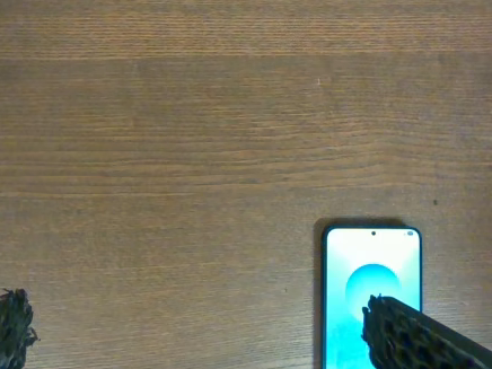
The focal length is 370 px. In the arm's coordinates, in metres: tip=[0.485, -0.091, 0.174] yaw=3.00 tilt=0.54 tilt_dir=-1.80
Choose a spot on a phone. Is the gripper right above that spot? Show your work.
Phone: pixel (372, 254)
Going straight down, the gripper lands at: (188, 248)
Gap right in the image ≈ 0.140 m
Gap up in the image ≈ -0.003 m
Image right, in the arm's axes = (cos(yaw), sin(yaw)) = (cos(3.00), sin(3.00)) = (-0.990, 0.141)
Image up, in the arm's axes = (-sin(yaw), cos(yaw)) = (-0.141, -0.990)
Move = gap right · image right + gap up · image up = 0.140 · (-0.990, 0.141) + (-0.003) · (-0.141, -0.990) = (-0.138, 0.023) m
Goal = tip + move = (0.485, -0.091) + (-0.138, 0.023) = (0.347, -0.068) m
Length of the move = √((-0.138)² + 0.023²) = 0.140 m
Lined up (within 0.02 m)? 0.140 ≥ 0.02, so no
